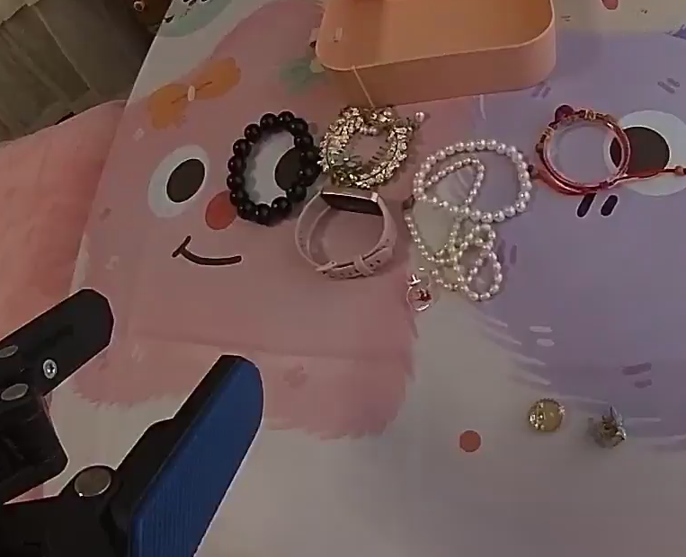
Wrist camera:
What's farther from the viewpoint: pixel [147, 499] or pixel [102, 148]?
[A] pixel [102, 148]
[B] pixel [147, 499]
[A]
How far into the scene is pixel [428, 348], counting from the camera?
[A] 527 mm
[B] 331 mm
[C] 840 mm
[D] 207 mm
[B]
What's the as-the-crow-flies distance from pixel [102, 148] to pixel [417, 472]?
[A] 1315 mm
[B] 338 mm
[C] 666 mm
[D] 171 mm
[C]
